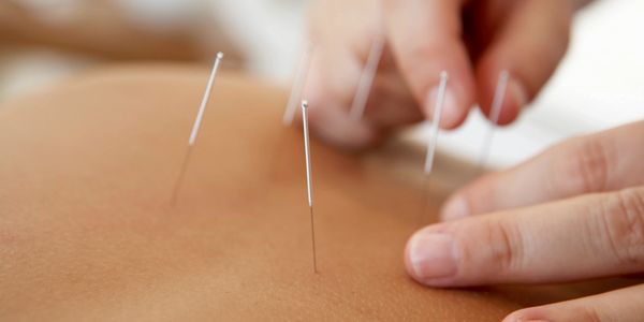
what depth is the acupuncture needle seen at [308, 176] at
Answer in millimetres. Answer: 246 millimeters
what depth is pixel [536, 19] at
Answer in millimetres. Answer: 335 millimeters
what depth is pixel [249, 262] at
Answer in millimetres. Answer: 245 millimeters
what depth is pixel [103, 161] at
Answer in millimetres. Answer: 282 millimeters
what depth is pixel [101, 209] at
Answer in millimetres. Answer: 256 millimeters
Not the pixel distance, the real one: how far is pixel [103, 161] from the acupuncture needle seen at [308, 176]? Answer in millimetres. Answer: 74 millimeters
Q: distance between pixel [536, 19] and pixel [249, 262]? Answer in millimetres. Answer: 155 millimeters
